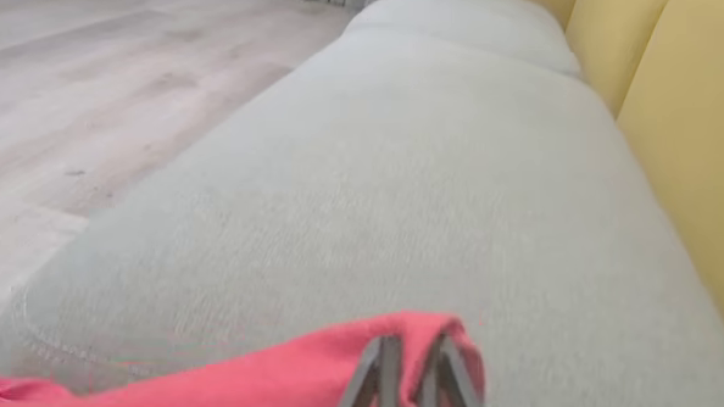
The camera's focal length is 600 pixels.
> Is the surface at (171,89) at less than 310 centimeters from the camera?
yep
> How much extra depth does the surface at (16,20) have over the seat cushions located at (415,184)?
154 centimeters
> What's the depth of the surface at (541,35) in this frame?
165 centimeters
> depth from camera for the surface at (150,84)
180 centimeters
> Is the surface at (121,20) at less than 300 centimeters from the camera?
yep
> I'd like the distance from the camera to the surface at (417,265).
44 centimeters
> If I'm looking through this camera, how far away is the surface at (220,42)?
232 centimeters
